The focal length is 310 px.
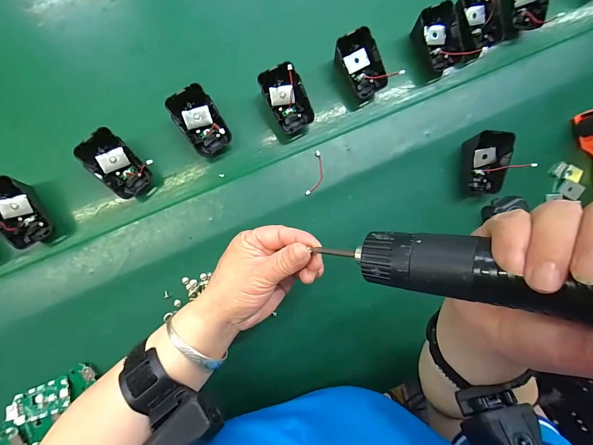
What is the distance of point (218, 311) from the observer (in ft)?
0.820

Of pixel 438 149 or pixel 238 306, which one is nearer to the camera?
pixel 238 306

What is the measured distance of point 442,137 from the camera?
1.244 ft

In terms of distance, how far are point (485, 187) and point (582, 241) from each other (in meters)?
0.268

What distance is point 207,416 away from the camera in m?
0.232

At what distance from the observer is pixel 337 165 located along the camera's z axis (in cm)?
36.6

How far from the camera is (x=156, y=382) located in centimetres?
24.3

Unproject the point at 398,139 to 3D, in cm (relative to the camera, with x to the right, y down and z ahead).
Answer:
(12.3, -10.0, 37.5)

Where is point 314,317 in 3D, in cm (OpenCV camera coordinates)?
(2.1, 11.1, 36.5)

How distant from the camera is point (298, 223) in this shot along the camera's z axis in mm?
360

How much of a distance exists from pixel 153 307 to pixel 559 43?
59.3cm

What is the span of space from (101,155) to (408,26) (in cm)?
39.6

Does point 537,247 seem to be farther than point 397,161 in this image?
No

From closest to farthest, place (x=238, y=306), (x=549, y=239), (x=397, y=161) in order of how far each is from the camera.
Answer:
1. (x=549, y=239)
2. (x=238, y=306)
3. (x=397, y=161)

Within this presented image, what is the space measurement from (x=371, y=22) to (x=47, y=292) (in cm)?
49.7

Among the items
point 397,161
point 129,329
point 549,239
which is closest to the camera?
point 549,239

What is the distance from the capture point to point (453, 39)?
369 mm

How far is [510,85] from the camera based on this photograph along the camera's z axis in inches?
15.59

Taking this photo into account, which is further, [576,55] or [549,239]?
[576,55]

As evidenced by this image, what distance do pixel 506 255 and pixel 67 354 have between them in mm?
406

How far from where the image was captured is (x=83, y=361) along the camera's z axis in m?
0.331

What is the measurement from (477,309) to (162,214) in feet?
1.016

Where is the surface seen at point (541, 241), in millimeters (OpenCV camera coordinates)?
(107, 8, 137)
